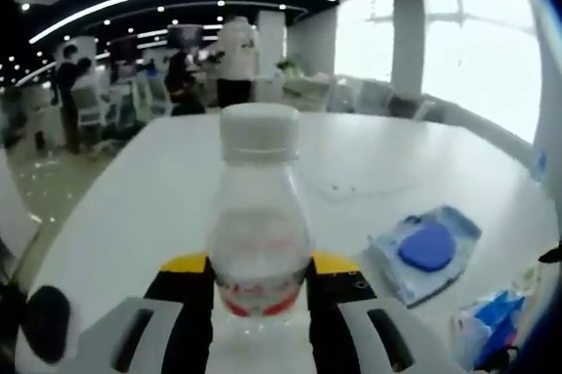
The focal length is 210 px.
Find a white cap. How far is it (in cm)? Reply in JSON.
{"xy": [259, 132], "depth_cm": 6.6}
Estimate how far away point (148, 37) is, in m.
4.087
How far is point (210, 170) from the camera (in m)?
0.397
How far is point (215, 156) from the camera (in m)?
0.454
